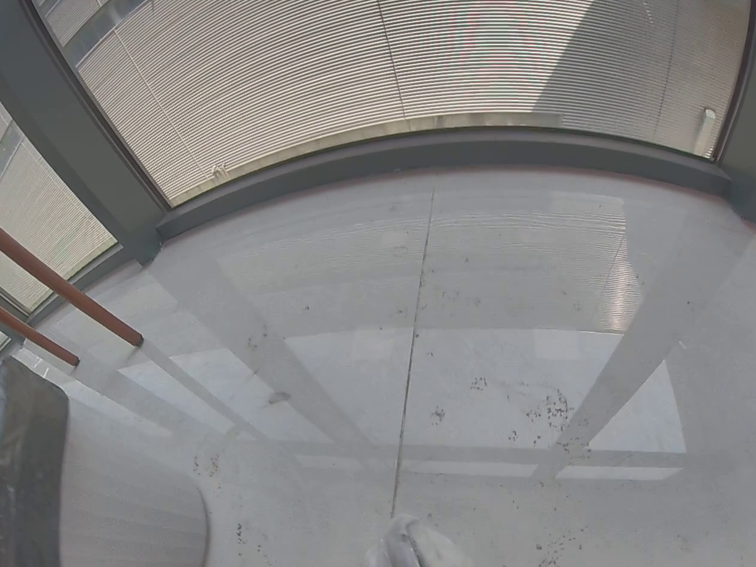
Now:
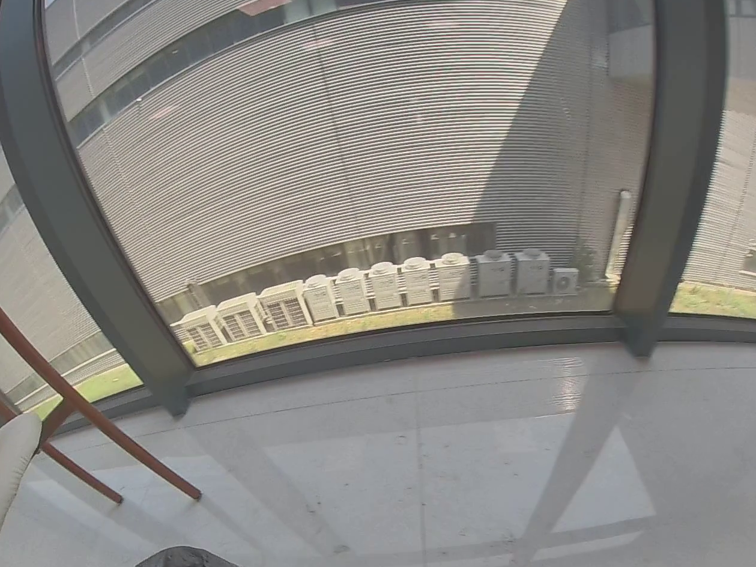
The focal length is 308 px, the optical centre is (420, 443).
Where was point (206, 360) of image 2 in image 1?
[182, 198]
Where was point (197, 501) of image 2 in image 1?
[142, 350]
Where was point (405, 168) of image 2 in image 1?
out of view
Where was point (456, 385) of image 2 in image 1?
[495, 196]
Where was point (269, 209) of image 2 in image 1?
out of view
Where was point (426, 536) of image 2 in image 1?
[414, 385]
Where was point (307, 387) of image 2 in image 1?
[291, 209]
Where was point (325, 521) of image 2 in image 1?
[270, 359]
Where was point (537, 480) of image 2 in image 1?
[614, 324]
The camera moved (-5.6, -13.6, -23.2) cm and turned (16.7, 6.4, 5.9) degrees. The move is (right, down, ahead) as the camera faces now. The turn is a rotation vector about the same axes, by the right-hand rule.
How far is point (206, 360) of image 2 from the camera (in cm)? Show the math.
Same point in image 1: (182, 198)
Lens distortion: too large to triangulate
Depth ≈ 89.2 cm
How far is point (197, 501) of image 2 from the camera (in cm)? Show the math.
Same point in image 1: (142, 350)
Lens distortion: too large to triangulate
Depth ≈ 66.5 cm
